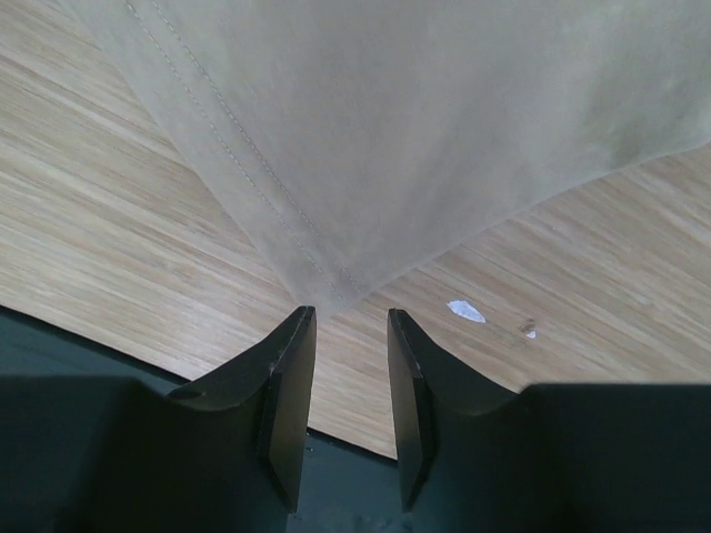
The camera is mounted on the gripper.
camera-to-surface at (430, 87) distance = 0.135 m.
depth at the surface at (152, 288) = 0.174 m.
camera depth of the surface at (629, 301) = 0.172 m.
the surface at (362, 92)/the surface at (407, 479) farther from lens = The surface at (362, 92).
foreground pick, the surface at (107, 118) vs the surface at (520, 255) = The surface at (107, 118).
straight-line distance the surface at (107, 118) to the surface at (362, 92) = 0.084 m.
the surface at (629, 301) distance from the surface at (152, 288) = 0.191 m.
